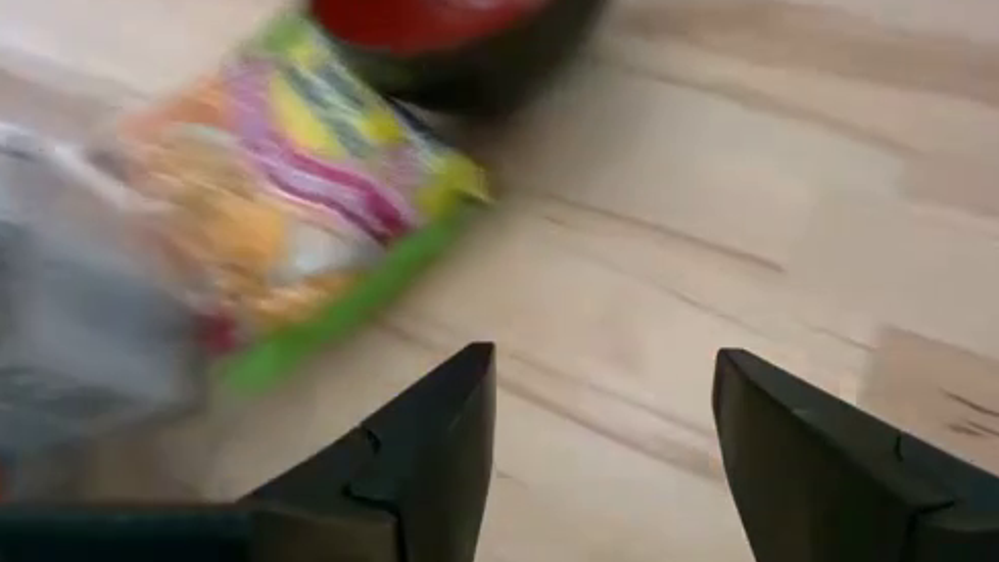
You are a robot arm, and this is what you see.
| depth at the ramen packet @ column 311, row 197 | 23.1 centimetres |
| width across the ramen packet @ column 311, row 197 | 9.4 centimetres |
